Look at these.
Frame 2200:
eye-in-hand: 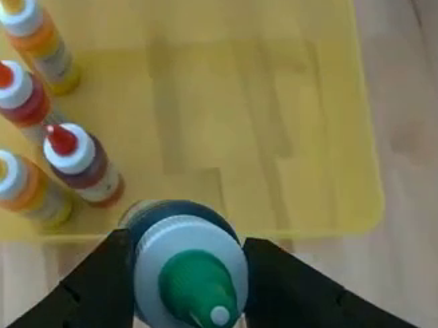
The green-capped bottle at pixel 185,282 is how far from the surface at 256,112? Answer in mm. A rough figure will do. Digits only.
279
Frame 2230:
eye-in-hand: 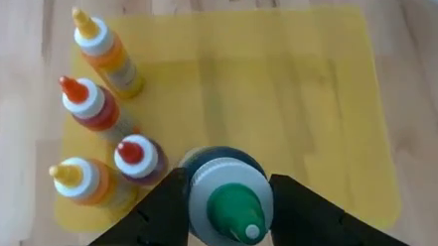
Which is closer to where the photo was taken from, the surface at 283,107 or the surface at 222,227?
surface at 222,227
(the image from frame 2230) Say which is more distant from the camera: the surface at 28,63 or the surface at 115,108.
surface at 28,63
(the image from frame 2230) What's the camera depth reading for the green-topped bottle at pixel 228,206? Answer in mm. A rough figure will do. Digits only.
86
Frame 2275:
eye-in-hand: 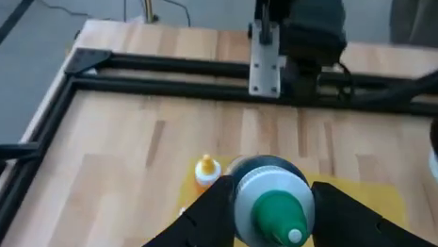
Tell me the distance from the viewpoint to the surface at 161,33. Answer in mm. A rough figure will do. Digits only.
601
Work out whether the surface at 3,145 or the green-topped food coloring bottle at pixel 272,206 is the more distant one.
surface at 3,145
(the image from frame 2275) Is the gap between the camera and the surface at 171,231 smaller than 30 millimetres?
No.
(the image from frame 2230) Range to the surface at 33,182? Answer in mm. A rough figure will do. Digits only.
308
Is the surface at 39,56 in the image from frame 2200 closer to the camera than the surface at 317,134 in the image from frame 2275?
Yes.
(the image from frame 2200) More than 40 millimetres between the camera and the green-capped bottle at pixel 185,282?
Yes.
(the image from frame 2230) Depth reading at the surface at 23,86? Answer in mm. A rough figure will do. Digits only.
341
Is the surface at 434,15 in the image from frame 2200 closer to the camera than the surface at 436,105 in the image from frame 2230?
No.
